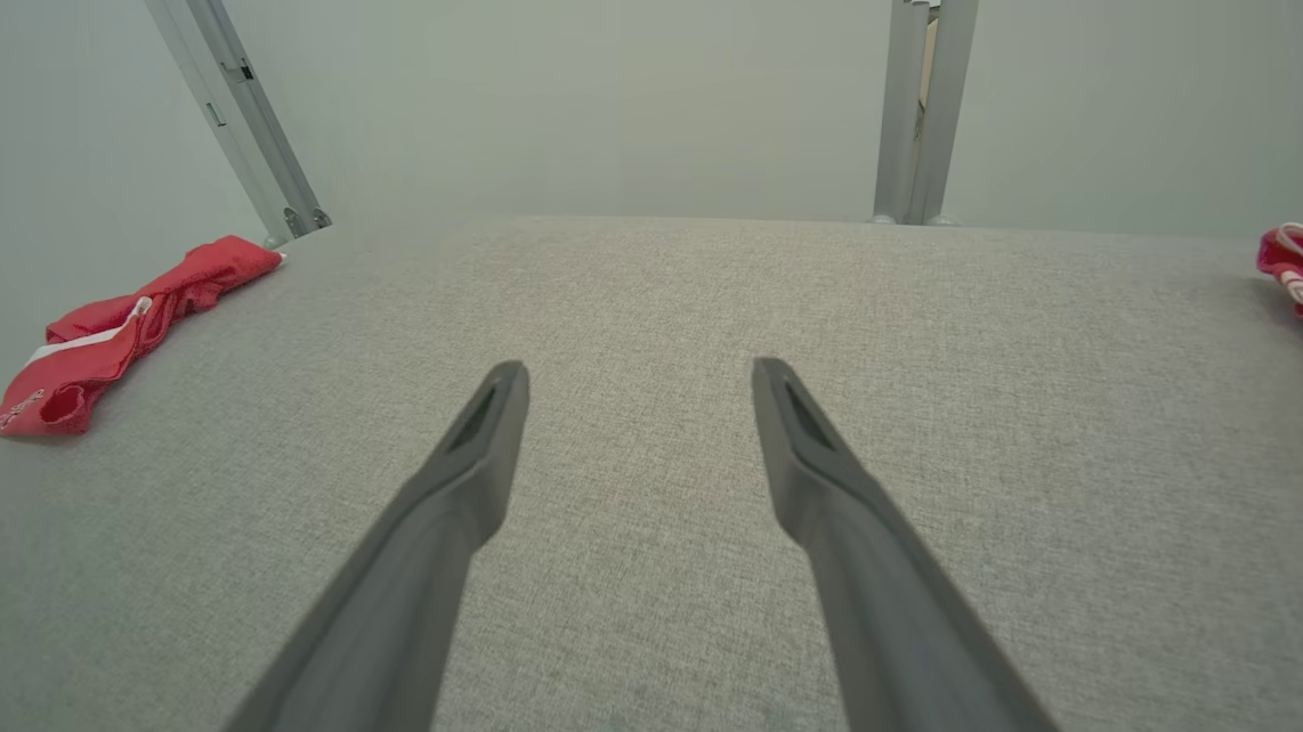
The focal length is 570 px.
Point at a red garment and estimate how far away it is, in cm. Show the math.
Position in the image: (110, 331)
Opposite edges: (1, 433), (233, 236)
Apparent size = √((233 - 1)² + (433 - 236)²) = 304 px
Physical size ≈ 21.5 cm
Depth = focal length · physical size / apparent size = 570 · 21.5 / 304 = 40.3 cm
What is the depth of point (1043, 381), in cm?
24.3
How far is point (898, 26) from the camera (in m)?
0.57
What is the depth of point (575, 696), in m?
0.18
